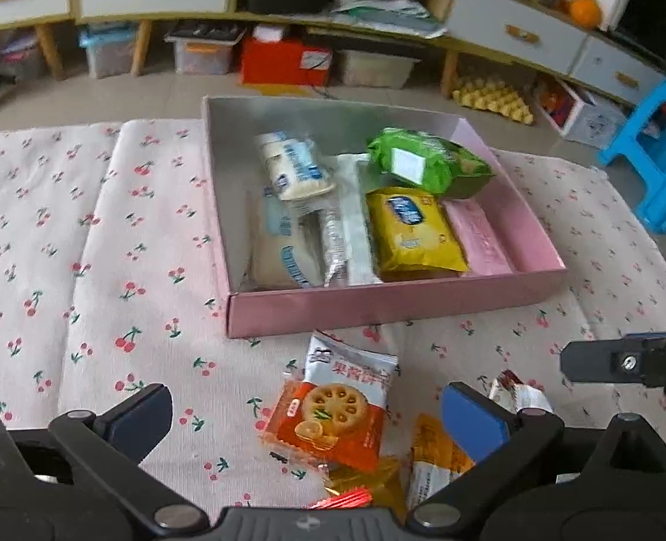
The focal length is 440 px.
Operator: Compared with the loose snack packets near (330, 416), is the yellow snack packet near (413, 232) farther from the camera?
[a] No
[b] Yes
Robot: b
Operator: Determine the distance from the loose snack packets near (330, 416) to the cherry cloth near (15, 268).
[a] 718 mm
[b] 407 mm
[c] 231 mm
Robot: c
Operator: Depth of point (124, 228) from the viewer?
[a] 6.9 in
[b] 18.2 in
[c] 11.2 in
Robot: c
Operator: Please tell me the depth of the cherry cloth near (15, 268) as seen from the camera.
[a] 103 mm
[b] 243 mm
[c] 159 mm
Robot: b
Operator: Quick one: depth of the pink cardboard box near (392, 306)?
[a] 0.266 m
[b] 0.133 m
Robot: a
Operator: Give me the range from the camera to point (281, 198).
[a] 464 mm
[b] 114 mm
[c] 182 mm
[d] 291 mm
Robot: d
